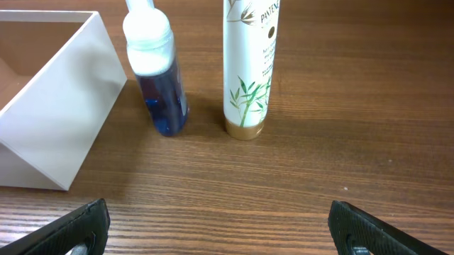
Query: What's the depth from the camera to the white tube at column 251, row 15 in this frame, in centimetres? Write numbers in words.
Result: sixteen centimetres
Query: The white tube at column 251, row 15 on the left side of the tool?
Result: no
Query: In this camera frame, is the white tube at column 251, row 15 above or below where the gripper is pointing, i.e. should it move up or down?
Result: up
